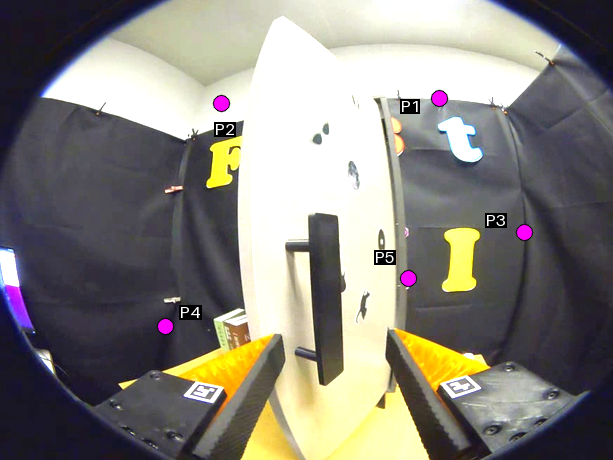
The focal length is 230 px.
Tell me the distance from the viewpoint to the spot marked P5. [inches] 32.4 inches
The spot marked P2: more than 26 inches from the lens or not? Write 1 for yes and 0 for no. 1
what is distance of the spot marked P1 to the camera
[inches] 32.5 inches
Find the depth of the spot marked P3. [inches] 26.0 inches
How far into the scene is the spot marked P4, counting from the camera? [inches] 38.1 inches
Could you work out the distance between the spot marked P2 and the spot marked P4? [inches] 67.0 inches
